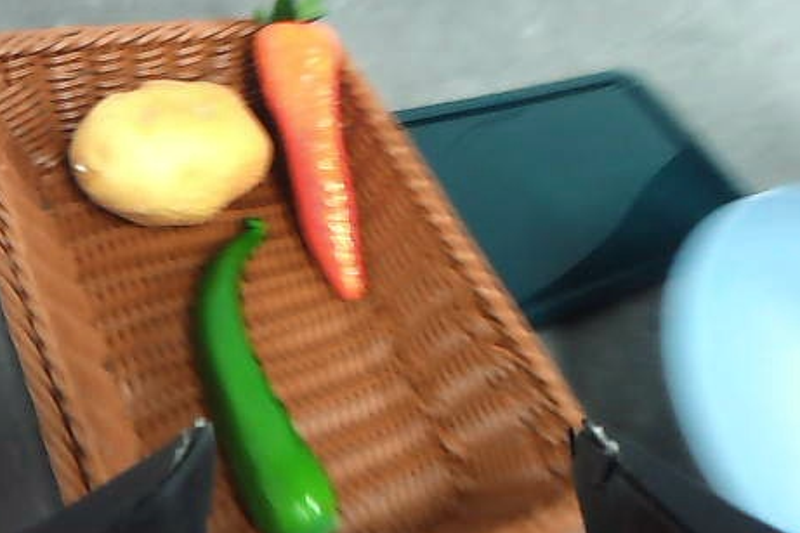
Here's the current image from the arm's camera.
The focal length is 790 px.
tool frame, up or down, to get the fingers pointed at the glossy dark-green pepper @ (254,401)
Down.
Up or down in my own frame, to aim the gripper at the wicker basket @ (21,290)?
Down.
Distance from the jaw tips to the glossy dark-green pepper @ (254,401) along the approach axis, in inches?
6.5 inches.
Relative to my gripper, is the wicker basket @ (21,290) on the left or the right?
Left.
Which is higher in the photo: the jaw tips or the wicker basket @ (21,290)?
The wicker basket @ (21,290).
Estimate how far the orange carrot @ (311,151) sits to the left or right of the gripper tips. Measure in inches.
Left 1.6 inches.
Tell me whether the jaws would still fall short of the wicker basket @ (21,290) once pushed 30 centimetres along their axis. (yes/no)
No.
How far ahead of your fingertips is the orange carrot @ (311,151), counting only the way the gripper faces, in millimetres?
259 millimetres.
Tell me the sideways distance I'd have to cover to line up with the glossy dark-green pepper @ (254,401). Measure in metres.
Left 0.057 metres.
